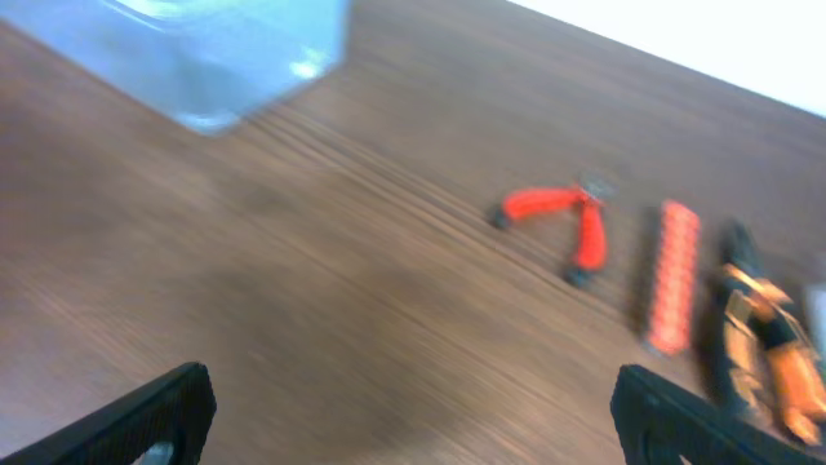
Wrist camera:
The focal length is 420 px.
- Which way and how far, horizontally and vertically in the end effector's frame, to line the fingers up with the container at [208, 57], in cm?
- 13cm to the left / 6cm up
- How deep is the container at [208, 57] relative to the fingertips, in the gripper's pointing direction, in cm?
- 22cm
